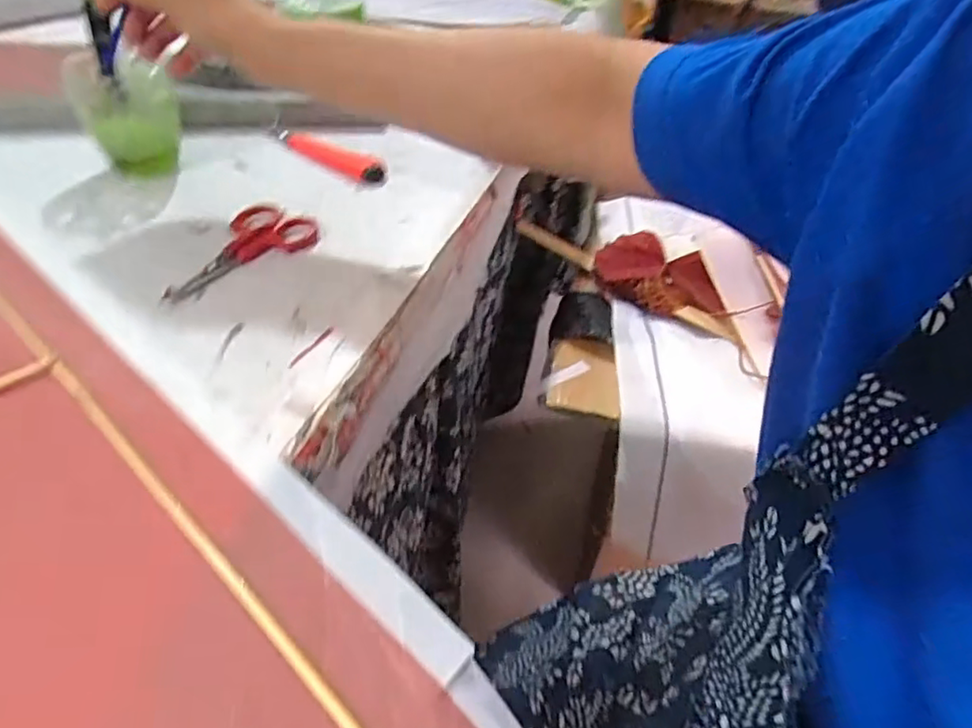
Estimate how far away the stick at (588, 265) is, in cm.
81.5
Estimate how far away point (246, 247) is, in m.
0.439
